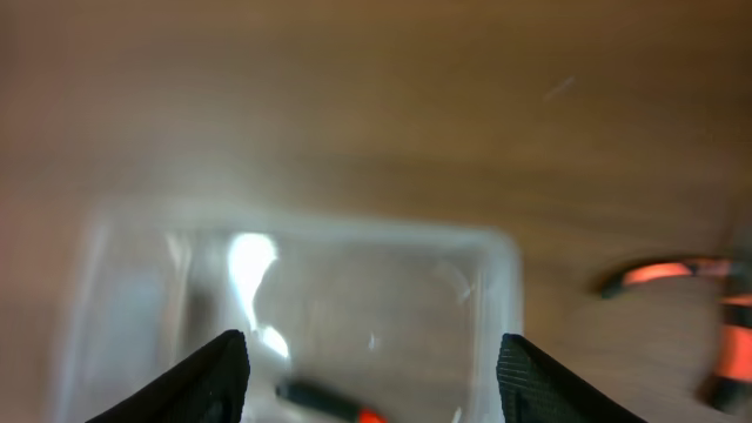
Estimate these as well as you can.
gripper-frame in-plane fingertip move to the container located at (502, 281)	109 mm right; 118 mm down
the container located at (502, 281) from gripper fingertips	254 mm
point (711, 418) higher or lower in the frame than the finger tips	lower
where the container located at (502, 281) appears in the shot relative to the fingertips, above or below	above
